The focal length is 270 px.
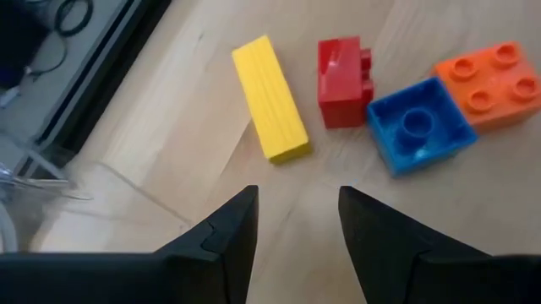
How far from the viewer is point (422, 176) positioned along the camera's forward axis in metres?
0.122

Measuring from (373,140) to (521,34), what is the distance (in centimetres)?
8.2

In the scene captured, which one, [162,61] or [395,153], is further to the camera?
[162,61]

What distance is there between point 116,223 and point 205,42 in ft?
0.416

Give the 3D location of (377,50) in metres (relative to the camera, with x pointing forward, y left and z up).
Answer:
(0.144, -0.055, 0.055)

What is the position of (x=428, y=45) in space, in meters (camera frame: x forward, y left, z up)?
(0.136, -0.079, 0.055)

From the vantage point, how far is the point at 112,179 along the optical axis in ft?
0.568

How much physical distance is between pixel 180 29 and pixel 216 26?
2.9cm

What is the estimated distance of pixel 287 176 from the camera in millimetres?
140

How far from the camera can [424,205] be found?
0.389ft

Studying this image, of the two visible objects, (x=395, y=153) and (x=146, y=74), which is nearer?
(x=395, y=153)

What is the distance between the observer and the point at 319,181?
13.5cm

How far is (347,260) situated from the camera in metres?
0.122

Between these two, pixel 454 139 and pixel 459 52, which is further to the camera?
pixel 459 52

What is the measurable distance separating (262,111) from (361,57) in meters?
0.052

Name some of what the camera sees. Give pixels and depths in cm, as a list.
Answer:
- yellow bar (270, 100): 13.9 cm
- red block (343, 83): 11.4 cm
- blue block (419, 134): 11.1 cm
- orange block (489, 80): 10.7 cm

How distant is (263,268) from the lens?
0.433 feet

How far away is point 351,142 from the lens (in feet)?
0.444
